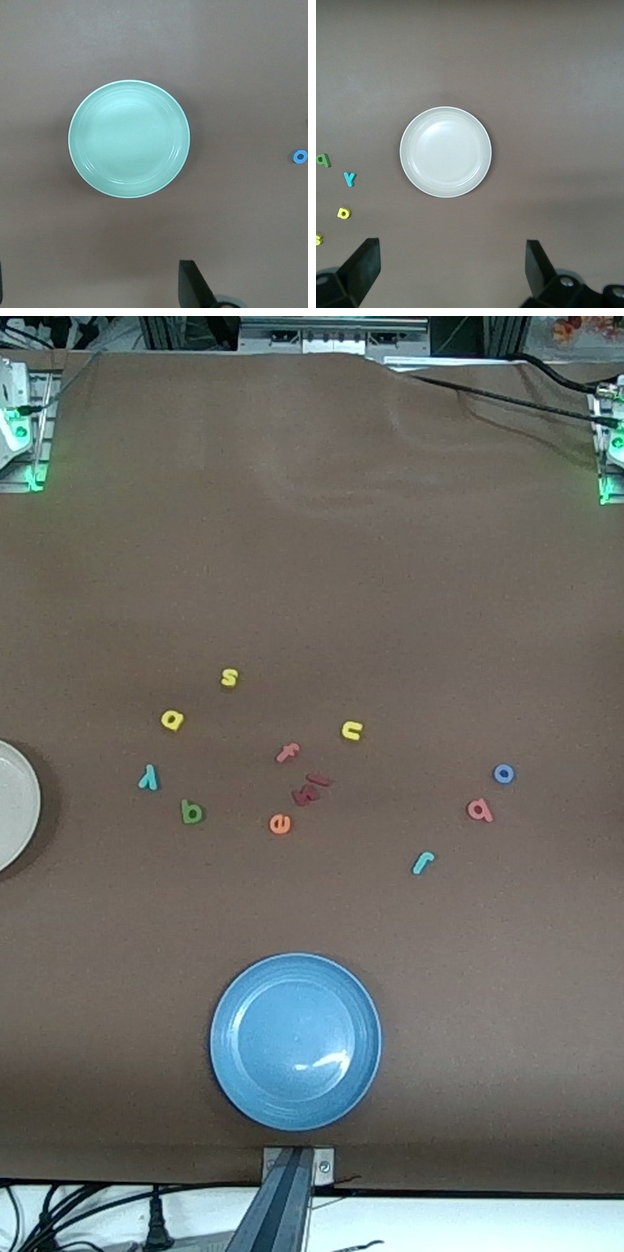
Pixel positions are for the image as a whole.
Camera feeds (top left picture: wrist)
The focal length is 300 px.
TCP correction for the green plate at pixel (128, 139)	4 cm right, 6 cm up
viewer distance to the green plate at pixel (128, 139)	51 cm
